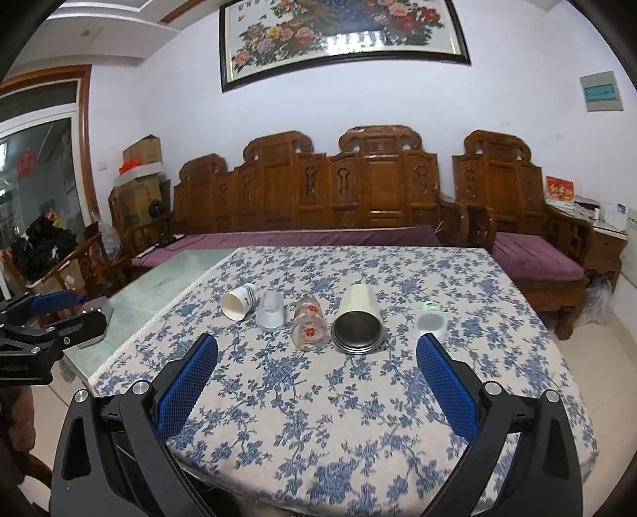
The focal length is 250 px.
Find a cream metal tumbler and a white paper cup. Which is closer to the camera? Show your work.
Cream metal tumbler: pixel (358, 319), depth ≈ 43.0 cm
White paper cup: pixel (238, 302), depth ≈ 52.5 cm
Comparison: 43.0 < 52.5
Closer to the camera: cream metal tumbler
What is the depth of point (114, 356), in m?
0.41
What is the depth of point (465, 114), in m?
1.11
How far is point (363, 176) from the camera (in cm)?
142.8
